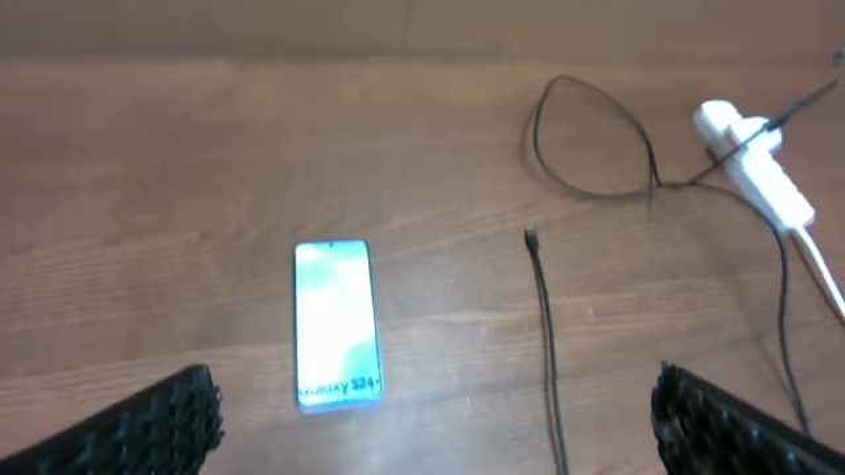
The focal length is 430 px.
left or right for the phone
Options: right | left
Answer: left
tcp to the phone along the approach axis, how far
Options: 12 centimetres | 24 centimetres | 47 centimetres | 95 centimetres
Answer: 24 centimetres
